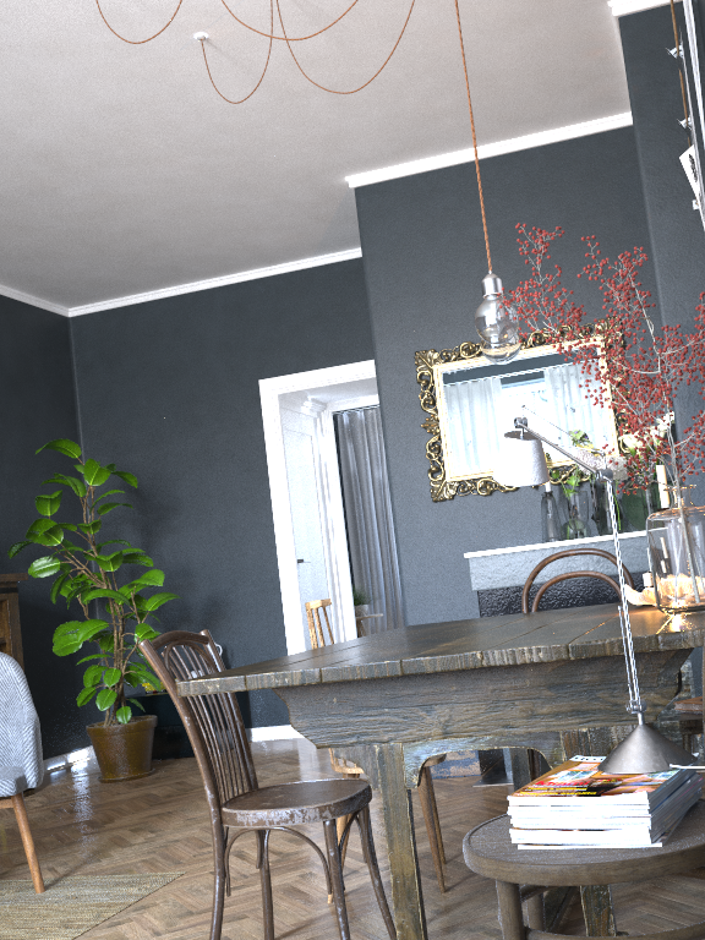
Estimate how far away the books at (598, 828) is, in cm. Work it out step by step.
Endpoints: (511, 841), (699, 798)
Actual size: about 31.0 cm
Size in the image = sqrt((699 - 511)^2 + (841 - 798)^2) = 193 px
Focal length: about 1090 px
Depth = focal length * actual size / size in the image = 1090 * 31.0 / 193 = 175.1 cm
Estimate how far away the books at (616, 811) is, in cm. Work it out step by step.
Endpoints: (511, 822), (703, 782)
Actual size: about 31.3 cm
Size in the image = sqrt((703 - 511)^2 + (822 - 782)^2) = 196 px
Depth = focal length * actual size / size in the image = 1090 * 31.3 / 196 = 174.1 cm
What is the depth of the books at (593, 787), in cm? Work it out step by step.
Endpoints: (509, 803), (700, 775)
Actual size: about 30.8 cm
Size in the image = sqrt((700 - 509)^2 + (803 - 775)^2) = 193 px
Depth = focal length * actual size / size in the image = 1090 * 30.8 / 193 = 173.9 cm
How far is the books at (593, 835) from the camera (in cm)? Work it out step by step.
Endpoints: (511, 841), (698, 800)
Actual size: about 30.7 cm
Size in the image = sqrt((698 - 511)^2 + (841 - 800)^2) = 191 px
Depth = focal length * actual size / size in the image = 1090 * 30.7 / 191 = 175.2 cm
